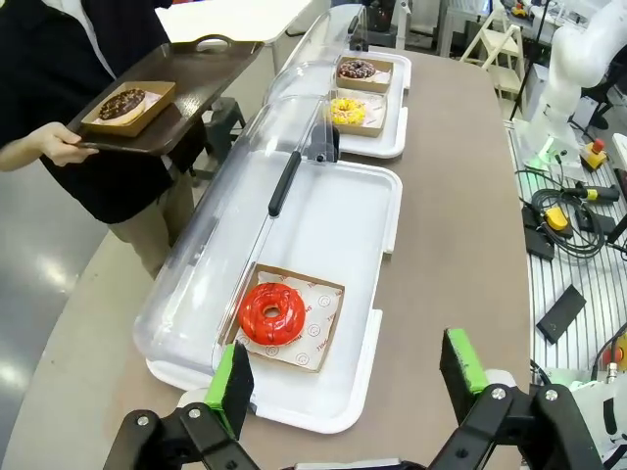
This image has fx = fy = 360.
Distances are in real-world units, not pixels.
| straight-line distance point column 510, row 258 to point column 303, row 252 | 0.36 m |
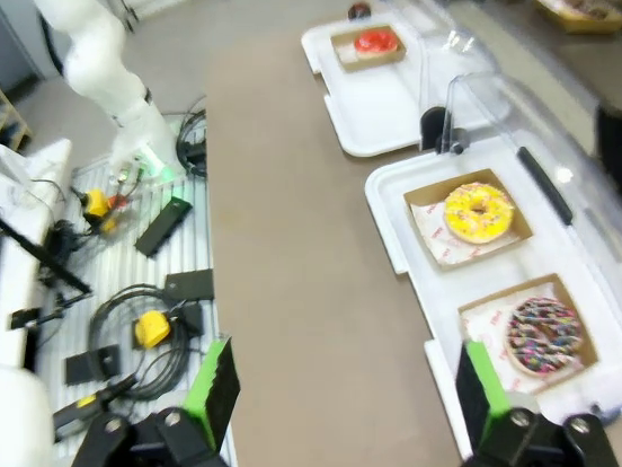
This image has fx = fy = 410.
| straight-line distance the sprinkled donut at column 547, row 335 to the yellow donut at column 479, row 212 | 0.19 m |
